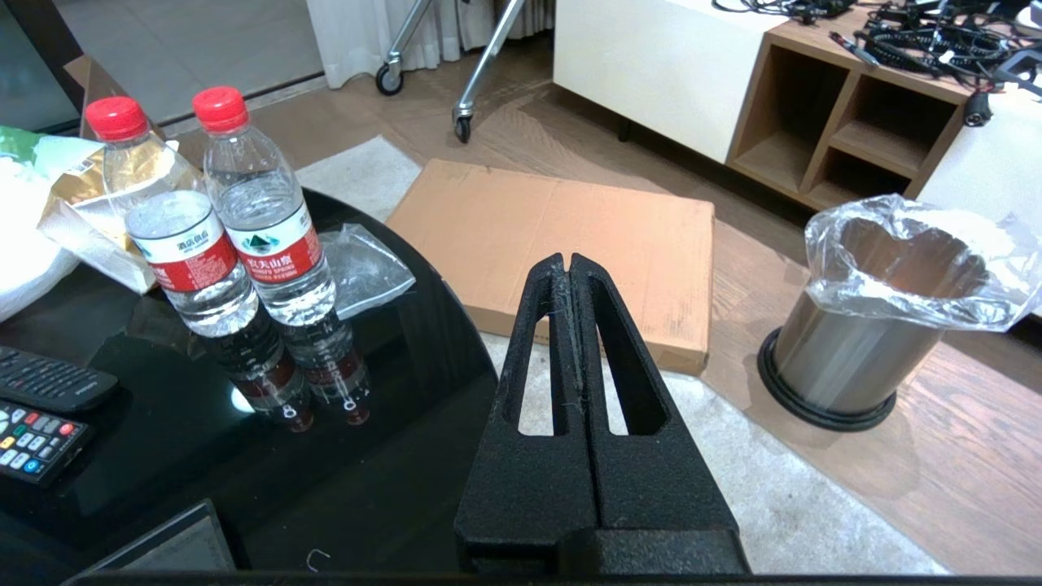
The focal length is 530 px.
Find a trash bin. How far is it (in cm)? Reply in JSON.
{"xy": [924, 269], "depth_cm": 81.9}
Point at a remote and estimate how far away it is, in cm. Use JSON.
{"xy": [45, 383], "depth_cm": 42.9}
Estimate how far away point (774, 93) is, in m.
1.179
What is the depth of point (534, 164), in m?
1.511
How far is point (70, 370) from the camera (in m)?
0.443
